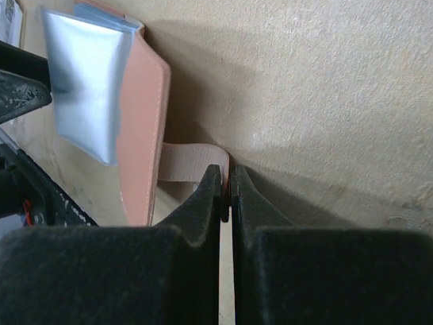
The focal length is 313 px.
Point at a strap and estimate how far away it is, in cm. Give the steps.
Location: (188, 162)
Endpoints: (191, 182), (199, 143)
Size in pixels = sqrt((199 - 191)**2 + (182 - 143)**2) = 40 px
Real size ~ 2.1 cm
Distance from the camera = focal length * real size / size in pixels = 313 * 2.1 / 40 = 16.4 cm
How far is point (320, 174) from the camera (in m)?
0.123
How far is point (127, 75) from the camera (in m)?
0.175
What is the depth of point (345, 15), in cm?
10.5
